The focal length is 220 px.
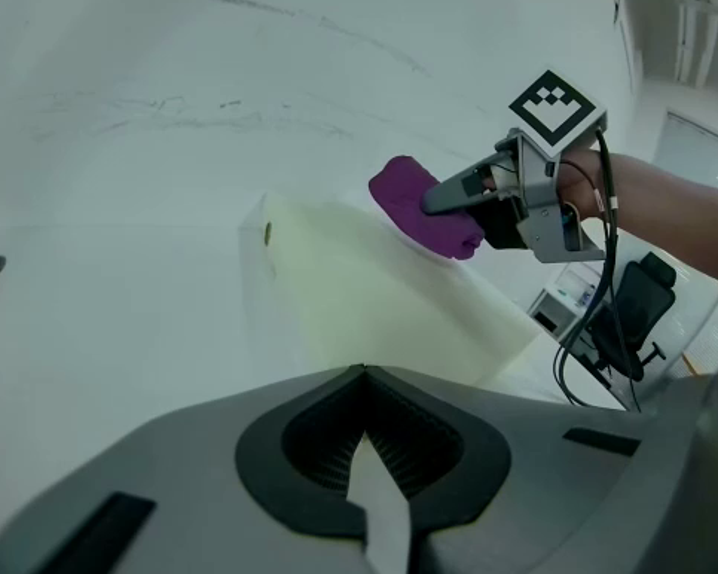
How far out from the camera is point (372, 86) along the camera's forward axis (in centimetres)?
25.6

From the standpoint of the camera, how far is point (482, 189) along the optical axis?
177 millimetres

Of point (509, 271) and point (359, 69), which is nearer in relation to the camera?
point (359, 69)

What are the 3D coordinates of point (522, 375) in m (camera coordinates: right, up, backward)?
(0.206, -0.117, -0.242)

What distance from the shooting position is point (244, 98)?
0.680 ft

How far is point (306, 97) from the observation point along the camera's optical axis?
9.29 inches

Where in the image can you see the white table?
(81, 314)

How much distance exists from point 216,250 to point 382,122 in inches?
12.31

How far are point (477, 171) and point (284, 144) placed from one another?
25.2 centimetres

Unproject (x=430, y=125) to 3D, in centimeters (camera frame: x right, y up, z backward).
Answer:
(12.9, 28.9, -33.3)

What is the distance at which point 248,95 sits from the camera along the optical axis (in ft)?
0.678

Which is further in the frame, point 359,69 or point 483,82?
point 483,82

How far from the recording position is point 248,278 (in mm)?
247

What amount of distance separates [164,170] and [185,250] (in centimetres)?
11.3

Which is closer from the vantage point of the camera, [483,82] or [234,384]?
[234,384]

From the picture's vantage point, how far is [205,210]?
277mm

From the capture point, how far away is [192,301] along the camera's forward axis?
0.197 m

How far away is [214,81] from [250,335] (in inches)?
11.76
